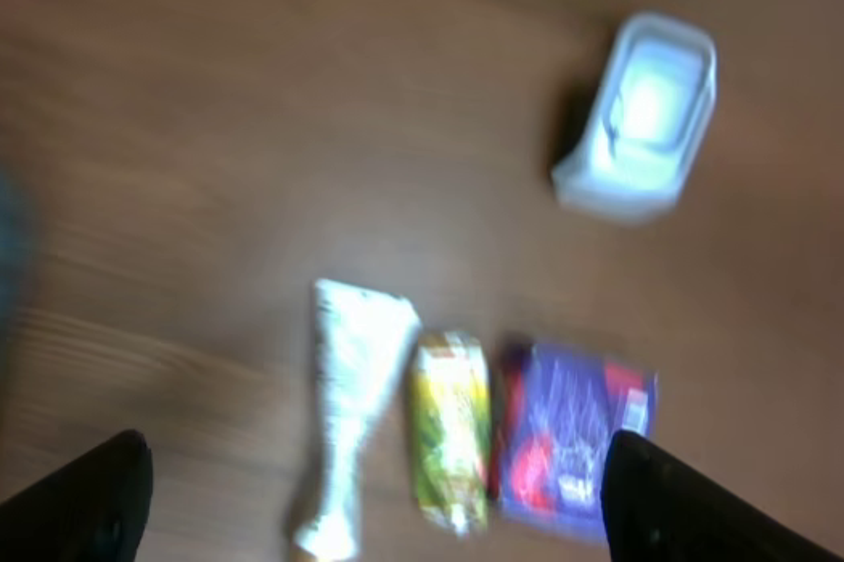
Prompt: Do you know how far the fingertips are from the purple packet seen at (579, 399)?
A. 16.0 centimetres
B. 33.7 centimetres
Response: B. 33.7 centimetres

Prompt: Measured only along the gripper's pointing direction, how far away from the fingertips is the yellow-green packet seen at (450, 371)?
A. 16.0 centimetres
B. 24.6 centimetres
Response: B. 24.6 centimetres

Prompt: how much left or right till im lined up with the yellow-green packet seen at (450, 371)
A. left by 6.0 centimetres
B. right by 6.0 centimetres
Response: B. right by 6.0 centimetres

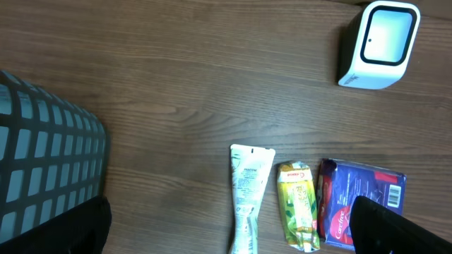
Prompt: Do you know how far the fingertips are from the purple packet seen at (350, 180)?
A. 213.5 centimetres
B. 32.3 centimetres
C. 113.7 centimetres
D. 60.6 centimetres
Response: B. 32.3 centimetres

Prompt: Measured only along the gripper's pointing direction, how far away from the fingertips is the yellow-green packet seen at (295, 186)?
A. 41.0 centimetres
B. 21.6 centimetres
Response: B. 21.6 centimetres

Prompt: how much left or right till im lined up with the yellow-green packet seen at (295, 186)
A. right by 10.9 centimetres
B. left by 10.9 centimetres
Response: A. right by 10.9 centimetres

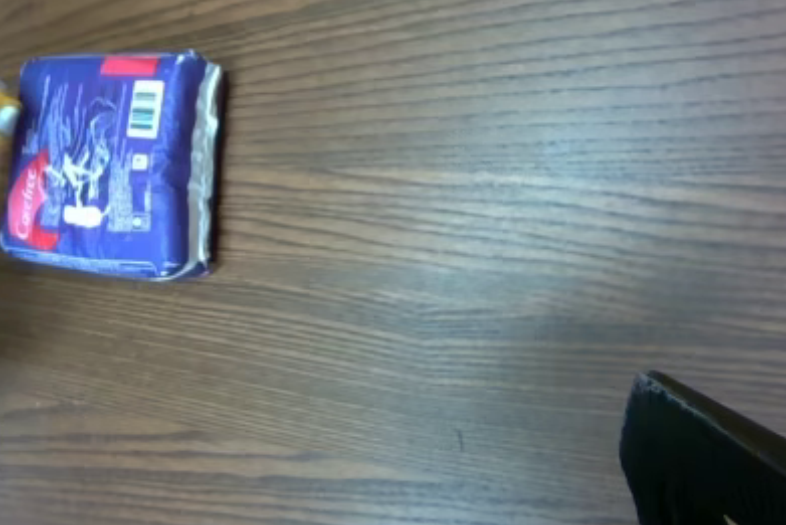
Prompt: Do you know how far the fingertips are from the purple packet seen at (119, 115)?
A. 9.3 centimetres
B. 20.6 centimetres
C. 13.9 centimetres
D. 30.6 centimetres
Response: D. 30.6 centimetres

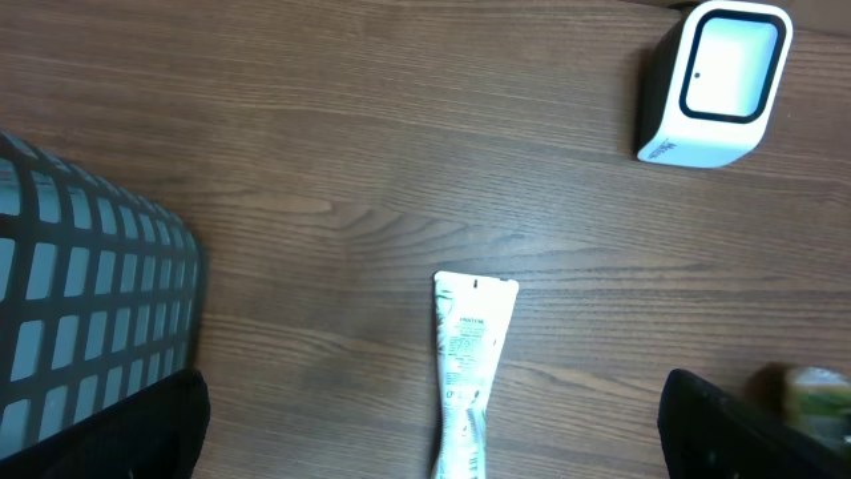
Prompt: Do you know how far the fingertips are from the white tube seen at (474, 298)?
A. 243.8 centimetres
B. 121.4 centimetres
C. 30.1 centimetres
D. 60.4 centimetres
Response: C. 30.1 centimetres

